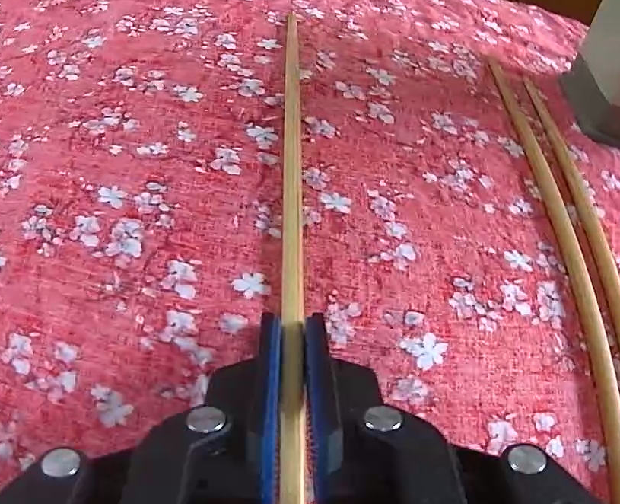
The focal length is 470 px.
### Could you estimate how far point x=28, y=256 is from the camera? Measure in cm. Roughly is fine.
About 13 cm from the camera.

### Give the depth of point x=489, y=417 relative to the camera. Measure in cm. Roughly is fine.
Estimated at 12 cm.

### Please compute the straight-line distance between point x=402, y=32 and point x=402, y=313. Measure in cm. Roughly is fine.
approx 17 cm

### How far is point x=402, y=32 from where the picture was taken? Measure in cm. Roughly is fine.
Point x=402, y=32 sits about 23 cm away.

### Tell me how far it is between point x=28, y=256 and point x=169, y=148. Measure in cm. Roughly is fine.
Best guess: 7 cm.

### Which one is more in the foreground, point x=402, y=313 or point x=169, y=148?
Pretty sure it's point x=402, y=313.

